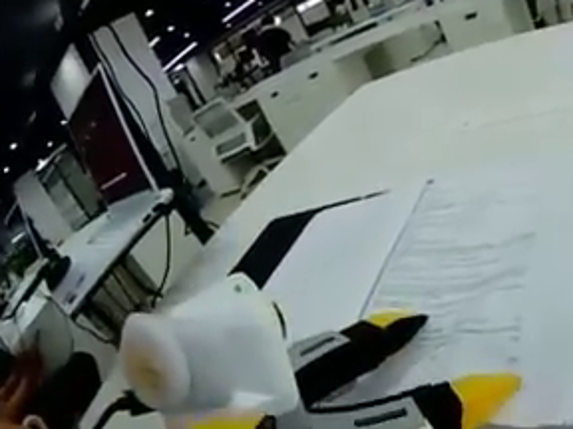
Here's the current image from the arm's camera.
The nearer to the camera, of point (172, 320) and point (285, 195), is point (172, 320).
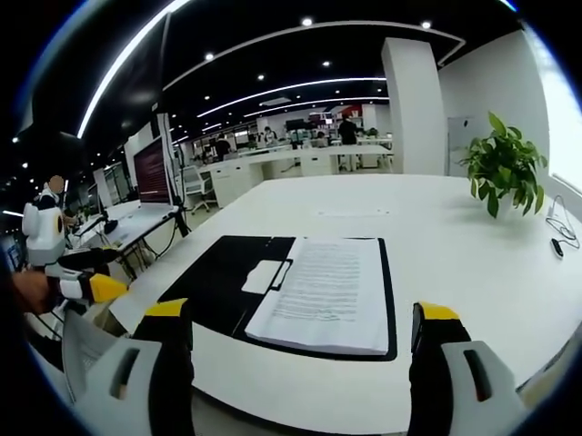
The nearer to the camera, of point (447, 124) and point (376, 116), is point (447, 124).
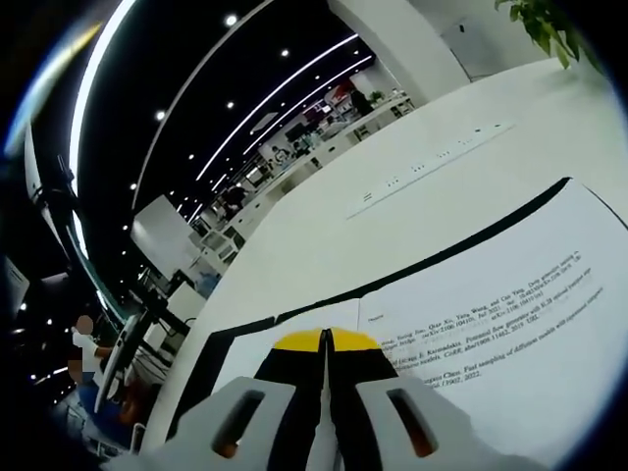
The nearer to the camera, of point (238, 277) and point (408, 222), is point (408, 222).
